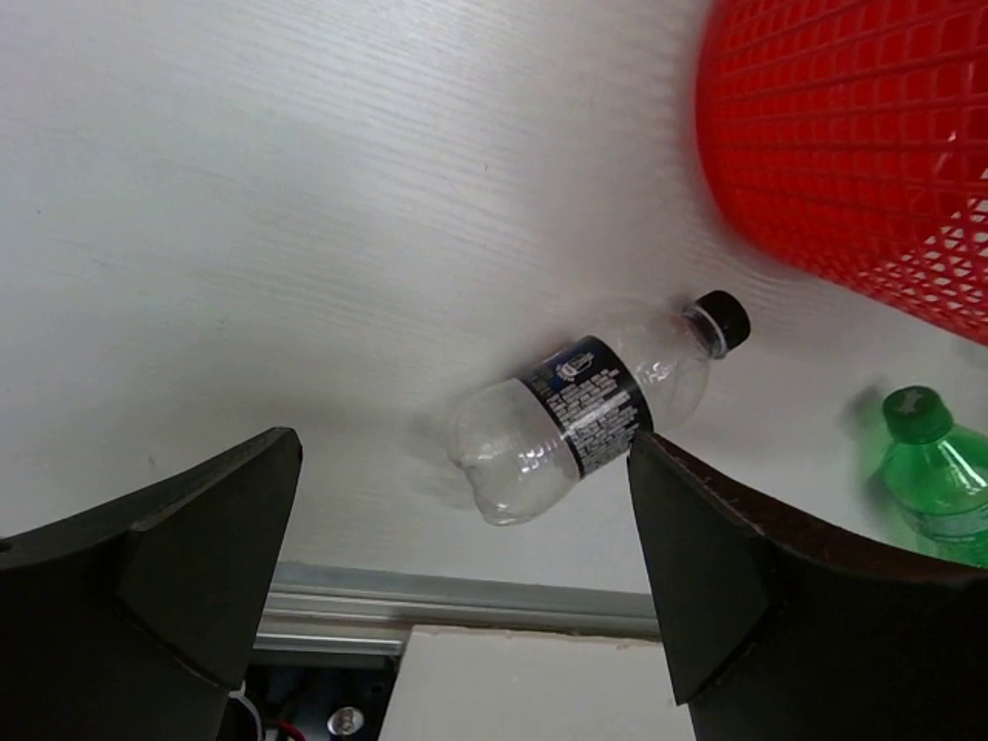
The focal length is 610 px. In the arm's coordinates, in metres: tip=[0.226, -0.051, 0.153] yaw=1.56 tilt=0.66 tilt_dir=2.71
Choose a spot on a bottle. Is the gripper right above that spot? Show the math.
Bottle: at (530, 436)
Going straight down, the gripper lands at: (380, 330)
Offset right in the image ≈ 0.054 m
Offset up in the image ≈ -0.038 m
Image right, in the arm's axes = (cos(yaw), sin(yaw)) = (cos(1.56), sin(1.56)) = (0.011, 1.000)
Image up, in the arm's axes = (-sin(yaw), cos(yaw)) = (-1.000, 0.011)
Move = offset right × image right + offset up × image up = 0.054 × (0.011, 1.000) + (-0.038) × (-1.000, 0.011) = (0.039, 0.054) m
Target = tip + move = (0.226, -0.051) + (0.039, 0.054) = (0.265, 0.003) m
Length of the move = √(0.039² + 0.054²) = 0.067 m
Lined up (within 0.02 m)? 0.067 ≥ 0.02, so no
